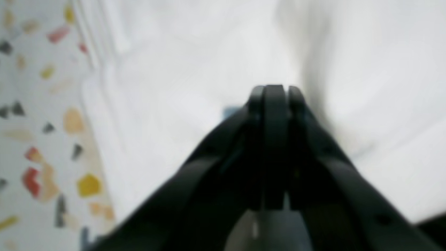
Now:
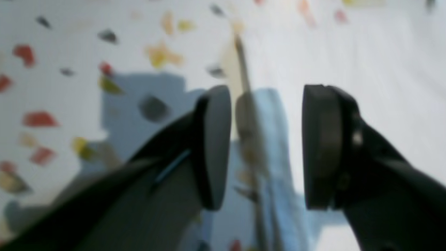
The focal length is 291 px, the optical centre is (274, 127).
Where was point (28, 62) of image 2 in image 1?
out of view
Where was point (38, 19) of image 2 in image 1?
out of view
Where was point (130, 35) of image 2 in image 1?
out of view
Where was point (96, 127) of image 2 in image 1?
out of view
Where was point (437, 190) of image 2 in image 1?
on the gripper
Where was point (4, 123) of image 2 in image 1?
out of view
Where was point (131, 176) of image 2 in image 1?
on the gripper
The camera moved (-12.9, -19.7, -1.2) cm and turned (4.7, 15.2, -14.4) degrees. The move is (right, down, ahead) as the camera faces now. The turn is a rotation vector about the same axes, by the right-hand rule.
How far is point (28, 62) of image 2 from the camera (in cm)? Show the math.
Same point in image 1: out of view, so can't triangulate
Depth ≈ 15.4 cm
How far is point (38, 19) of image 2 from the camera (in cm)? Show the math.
Same point in image 1: out of view, so can't triangulate
Depth ≈ 15.9 cm
